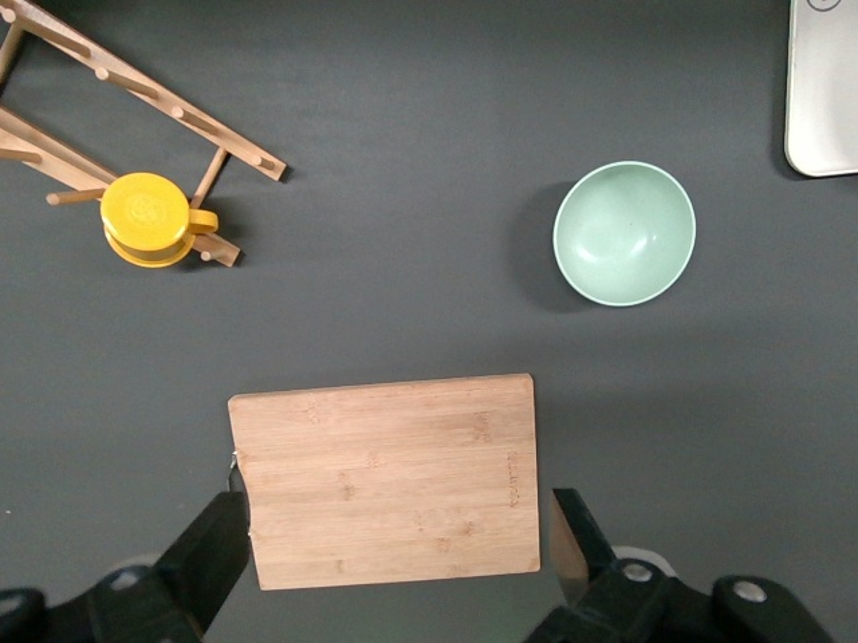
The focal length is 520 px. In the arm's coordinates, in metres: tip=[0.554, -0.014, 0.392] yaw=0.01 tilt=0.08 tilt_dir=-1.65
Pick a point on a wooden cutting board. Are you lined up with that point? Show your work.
Wooden cutting board: at (380, 482)
Going straight down, the gripper lands at: (426, 321)
Gap right in the picture ≈ -0.056 m
Gap up in the picture ≈ -0.181 m
Picture right, in the arm's axes = (cos(yaw), sin(yaw)) = (cos(0.01), sin(0.01)) = (1.000, 0.010)
Picture up, in the arm's axes = (-sin(yaw), cos(yaw)) = (-0.010, 1.000)
Move = gap right · picture right + gap up · picture up = -0.056 · (1.000, 0.010) + (-0.181) · (-0.010, 1.000) = (-0.054, -0.182) m
Goal = tip + move = (0.554, -0.014) + (-0.054, -0.182) = (0.500, -0.196) m
Length of the move = √((-0.054)² + (-0.182)²) = 0.190 m
Lined up (within 0.02 m)? 0.190 ≥ 0.02, so no
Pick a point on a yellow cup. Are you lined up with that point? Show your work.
Yellow cup: at (153, 227)
Going straight down, the gripper lands at: (426, 321)
Gap right in the picture ≈ -0.228 m
Gap up in the picture ≈ 0.102 m
Picture right, in the arm's axes = (cos(yaw), sin(yaw)) = (cos(0.01), sin(0.01)) = (1.000, 0.010)
Picture up, in the arm's axes = (-sin(yaw), cos(yaw)) = (-0.010, 1.000)
Move = gap right · picture right + gap up · picture up = -0.228 · (1.000, 0.010) + 0.102 · (-0.010, 1.000) = (-0.229, 0.100) m
Goal = tip + move = (0.554, -0.014) + (-0.229, 0.100) = (0.325, 0.086) m
Length of the move = √((-0.229)² + 0.100²) = 0.250 m
Lined up (within 0.02 m)? 0.250 ≥ 0.02, so no
